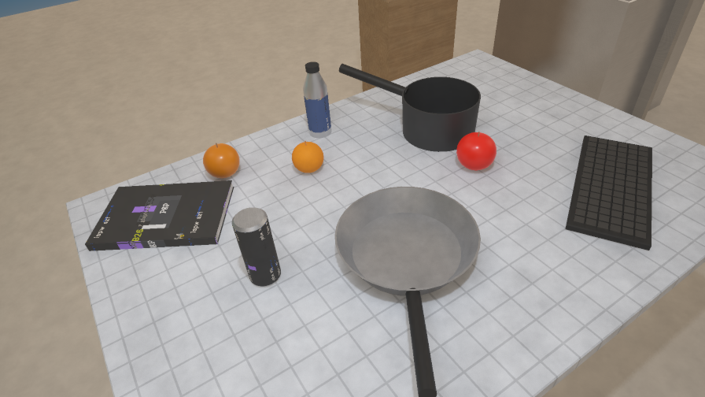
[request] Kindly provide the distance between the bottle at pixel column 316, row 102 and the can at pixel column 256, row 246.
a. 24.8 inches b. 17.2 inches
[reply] b
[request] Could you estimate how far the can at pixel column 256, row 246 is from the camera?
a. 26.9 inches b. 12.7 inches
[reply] a
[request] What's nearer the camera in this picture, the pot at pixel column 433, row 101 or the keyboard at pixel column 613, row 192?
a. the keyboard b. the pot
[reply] a
